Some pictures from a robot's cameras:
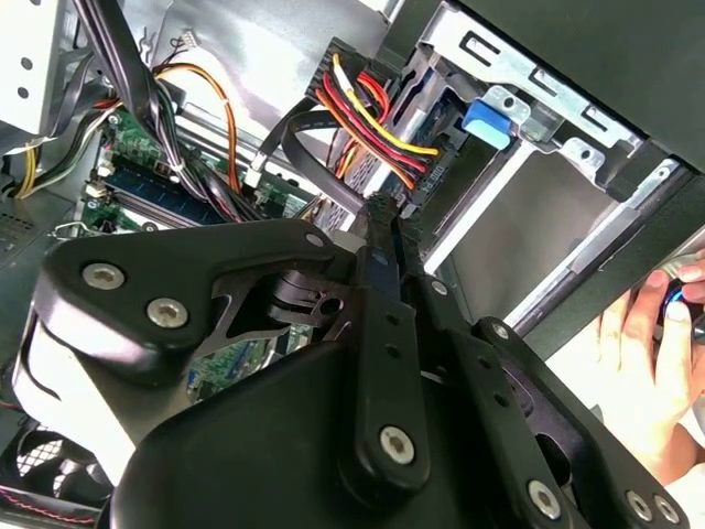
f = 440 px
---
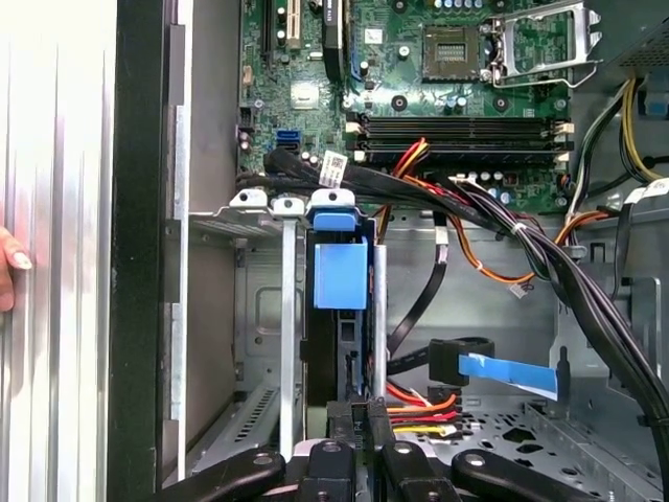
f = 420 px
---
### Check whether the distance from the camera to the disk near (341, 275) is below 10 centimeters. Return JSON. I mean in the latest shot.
{"answer": false}

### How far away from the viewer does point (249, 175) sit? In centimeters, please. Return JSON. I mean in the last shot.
{"answer_cm": 27.6}

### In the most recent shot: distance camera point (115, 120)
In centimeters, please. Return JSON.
{"answer_cm": 15.4}

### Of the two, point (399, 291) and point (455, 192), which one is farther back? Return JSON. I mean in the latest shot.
{"answer": "point (399, 291)"}

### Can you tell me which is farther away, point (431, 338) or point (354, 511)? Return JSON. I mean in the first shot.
{"answer": "point (431, 338)"}

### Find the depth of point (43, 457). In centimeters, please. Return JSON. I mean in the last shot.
{"answer_cm": 33.0}

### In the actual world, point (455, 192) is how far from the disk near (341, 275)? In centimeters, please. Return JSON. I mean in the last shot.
{"answer_cm": 12.4}

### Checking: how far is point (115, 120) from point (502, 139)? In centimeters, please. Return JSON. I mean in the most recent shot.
{"answer_cm": 25.2}

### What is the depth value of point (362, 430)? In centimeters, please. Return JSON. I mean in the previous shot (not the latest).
{"answer_cm": 6.4}

